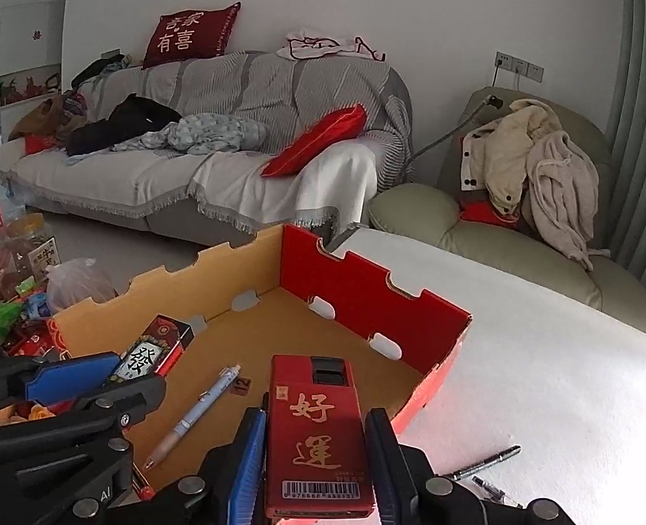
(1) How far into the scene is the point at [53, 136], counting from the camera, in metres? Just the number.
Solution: 1.926
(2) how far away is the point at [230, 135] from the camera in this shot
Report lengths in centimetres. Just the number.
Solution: 148.2
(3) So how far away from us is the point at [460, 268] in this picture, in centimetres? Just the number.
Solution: 57.9
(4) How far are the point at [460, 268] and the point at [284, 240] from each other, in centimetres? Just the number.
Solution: 31.9
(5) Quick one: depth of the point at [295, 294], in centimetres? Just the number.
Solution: 44.5
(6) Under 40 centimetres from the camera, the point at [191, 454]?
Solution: Yes
